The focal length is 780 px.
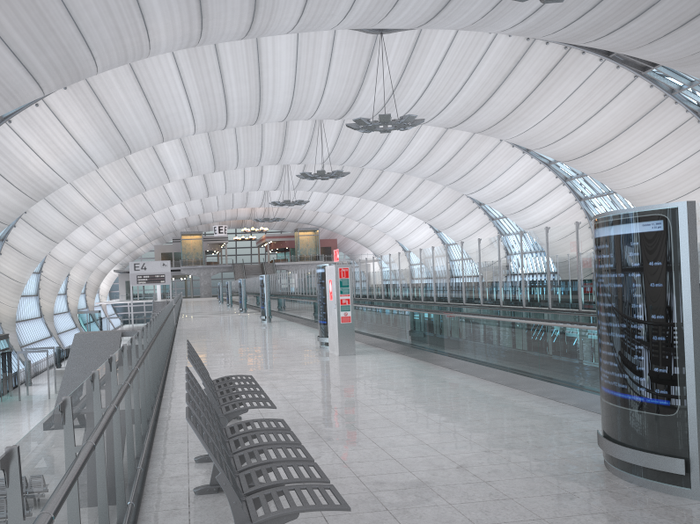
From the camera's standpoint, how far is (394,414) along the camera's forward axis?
27.9 ft

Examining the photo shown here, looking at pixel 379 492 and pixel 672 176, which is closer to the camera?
pixel 379 492

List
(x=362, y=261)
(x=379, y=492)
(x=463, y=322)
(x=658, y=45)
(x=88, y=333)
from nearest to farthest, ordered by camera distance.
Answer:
1. (x=379, y=492)
2. (x=463, y=322)
3. (x=362, y=261)
4. (x=88, y=333)
5. (x=658, y=45)

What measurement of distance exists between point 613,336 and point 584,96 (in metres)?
43.1

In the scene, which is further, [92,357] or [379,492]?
[92,357]

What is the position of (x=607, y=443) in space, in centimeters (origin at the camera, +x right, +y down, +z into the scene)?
(183, 130, 563)

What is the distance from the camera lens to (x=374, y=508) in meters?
5.00

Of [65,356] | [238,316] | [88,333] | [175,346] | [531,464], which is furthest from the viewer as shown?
[65,356]

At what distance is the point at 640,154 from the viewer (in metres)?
49.0

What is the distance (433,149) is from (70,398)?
62502 mm

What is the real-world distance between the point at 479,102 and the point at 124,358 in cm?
4340

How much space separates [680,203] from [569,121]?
148ft

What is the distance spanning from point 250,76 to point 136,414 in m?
37.1

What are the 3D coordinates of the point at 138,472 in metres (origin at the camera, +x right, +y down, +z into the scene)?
(-1.55, 1.54, 5.63)

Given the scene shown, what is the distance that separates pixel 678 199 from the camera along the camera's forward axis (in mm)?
50795

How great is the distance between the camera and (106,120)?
41202 millimetres

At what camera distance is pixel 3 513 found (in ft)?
6.34

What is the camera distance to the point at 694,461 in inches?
196

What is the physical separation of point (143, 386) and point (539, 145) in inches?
1861

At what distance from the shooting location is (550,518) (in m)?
4.70

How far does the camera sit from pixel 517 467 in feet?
19.6

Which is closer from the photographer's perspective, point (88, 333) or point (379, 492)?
point (379, 492)

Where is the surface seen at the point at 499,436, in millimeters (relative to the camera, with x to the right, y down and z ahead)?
(1358, 1589, 7130)
